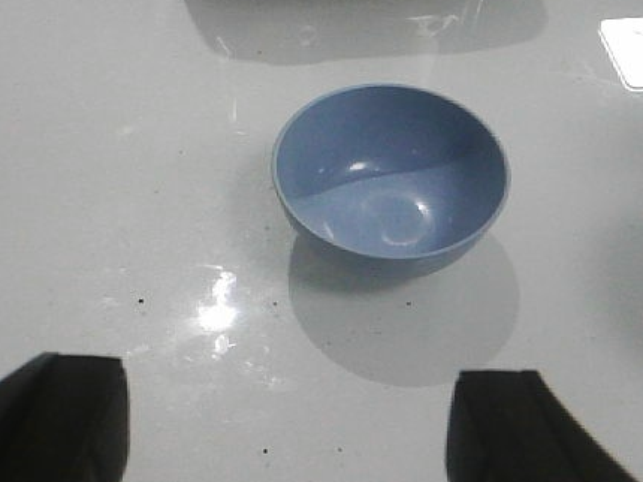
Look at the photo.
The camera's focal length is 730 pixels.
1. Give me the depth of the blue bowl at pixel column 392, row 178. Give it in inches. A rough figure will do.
About 19 in.
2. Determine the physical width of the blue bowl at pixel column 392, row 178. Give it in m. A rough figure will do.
The blue bowl at pixel column 392, row 178: about 0.13 m.
